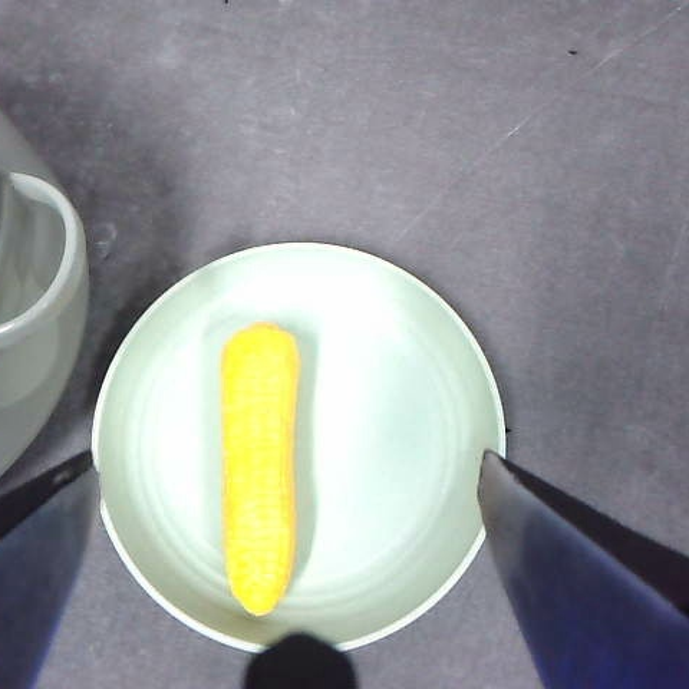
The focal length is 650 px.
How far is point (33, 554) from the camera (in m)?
0.102
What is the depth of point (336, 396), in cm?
34.4
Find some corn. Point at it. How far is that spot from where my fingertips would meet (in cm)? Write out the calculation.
Where the fingertips would meet: at (289, 467), depth ≈ 13.4 cm
Corn: at (260, 365), depth ≈ 31.3 cm
Forward = object depth - fingertip depth = 31.3 - 13.4 = 17.9 cm
Right of the fingertips ≈ -1.4 cm
Down from the fingertips ≈ -1.5 cm
Total distance = √(forward² + right² + down²) = √(17.9² + (-1.4)² + (-1.5)²) = 18.0 cm
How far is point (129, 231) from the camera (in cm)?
38.9
